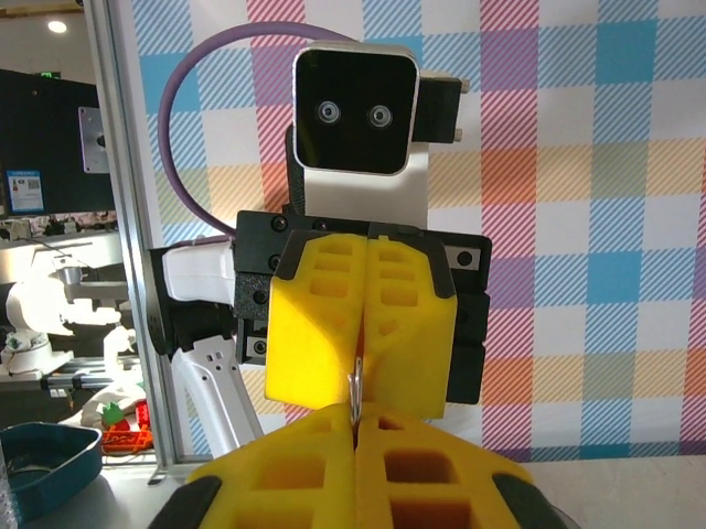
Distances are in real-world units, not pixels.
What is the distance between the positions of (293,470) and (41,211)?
857 mm

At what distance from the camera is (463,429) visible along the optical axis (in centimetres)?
77.0

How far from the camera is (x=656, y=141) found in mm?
671

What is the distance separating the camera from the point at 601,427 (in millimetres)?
767

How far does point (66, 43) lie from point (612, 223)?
4799mm

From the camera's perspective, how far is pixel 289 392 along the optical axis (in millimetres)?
109

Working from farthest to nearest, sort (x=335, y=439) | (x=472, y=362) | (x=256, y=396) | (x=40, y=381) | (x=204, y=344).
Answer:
1. (x=40, y=381)
2. (x=256, y=396)
3. (x=204, y=344)
4. (x=472, y=362)
5. (x=335, y=439)

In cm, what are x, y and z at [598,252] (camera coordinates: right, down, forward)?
(41.1, -2.2, 70.6)

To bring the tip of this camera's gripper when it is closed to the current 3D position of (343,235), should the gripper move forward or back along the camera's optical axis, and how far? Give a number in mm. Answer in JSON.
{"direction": "forward", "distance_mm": 51}

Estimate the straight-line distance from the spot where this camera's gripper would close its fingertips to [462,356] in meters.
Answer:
0.09

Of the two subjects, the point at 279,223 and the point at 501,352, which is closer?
the point at 279,223

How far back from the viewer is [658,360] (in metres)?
0.74

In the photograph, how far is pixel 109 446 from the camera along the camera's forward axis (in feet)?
2.69

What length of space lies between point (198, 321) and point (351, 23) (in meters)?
0.49

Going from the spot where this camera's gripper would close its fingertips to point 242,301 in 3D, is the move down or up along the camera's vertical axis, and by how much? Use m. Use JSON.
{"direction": "up", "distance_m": 0.021}

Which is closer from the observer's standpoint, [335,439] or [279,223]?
[335,439]

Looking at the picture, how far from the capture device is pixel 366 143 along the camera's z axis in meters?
0.16

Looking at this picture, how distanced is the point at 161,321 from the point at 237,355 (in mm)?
321

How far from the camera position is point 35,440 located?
0.80m

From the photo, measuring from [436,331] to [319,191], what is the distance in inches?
5.27

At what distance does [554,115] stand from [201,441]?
2.660 ft

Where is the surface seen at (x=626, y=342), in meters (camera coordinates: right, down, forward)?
(0.476, 0.130, 0.736)

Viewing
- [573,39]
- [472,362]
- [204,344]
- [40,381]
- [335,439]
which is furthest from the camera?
[40,381]

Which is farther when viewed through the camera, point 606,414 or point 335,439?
point 606,414

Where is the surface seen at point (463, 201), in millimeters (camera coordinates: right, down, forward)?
(186, -104, 693)

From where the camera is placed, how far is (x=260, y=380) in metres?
0.75

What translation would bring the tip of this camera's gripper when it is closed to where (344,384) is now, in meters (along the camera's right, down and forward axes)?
(-0.002, -0.010, 0.001)
